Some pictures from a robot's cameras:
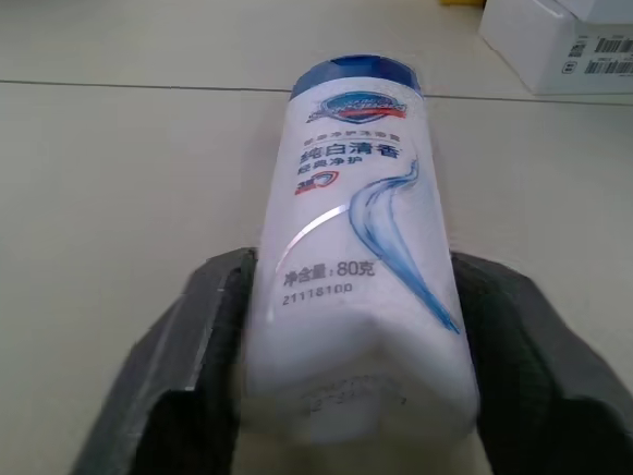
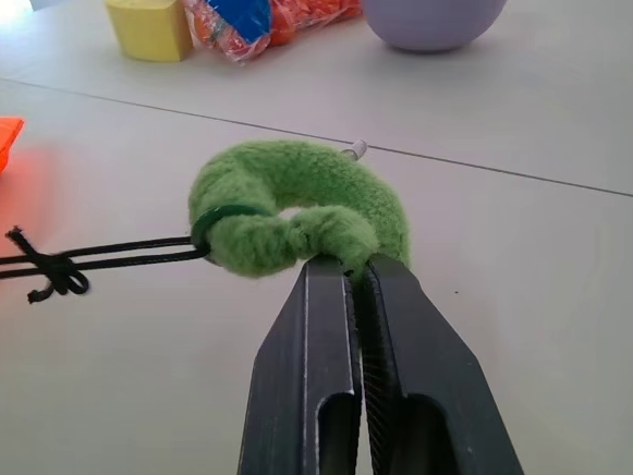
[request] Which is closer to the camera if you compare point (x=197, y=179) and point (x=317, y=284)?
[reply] Point (x=317, y=284).
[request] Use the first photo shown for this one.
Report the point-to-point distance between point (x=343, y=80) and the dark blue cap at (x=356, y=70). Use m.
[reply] 0.007m.
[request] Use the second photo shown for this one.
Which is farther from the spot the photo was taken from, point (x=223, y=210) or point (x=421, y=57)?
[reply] Point (x=421, y=57).
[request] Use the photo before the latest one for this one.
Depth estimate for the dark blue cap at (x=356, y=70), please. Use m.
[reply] 0.134m.
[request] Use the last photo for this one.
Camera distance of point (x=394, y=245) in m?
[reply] 0.104m.
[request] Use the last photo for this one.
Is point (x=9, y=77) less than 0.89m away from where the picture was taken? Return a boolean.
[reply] True
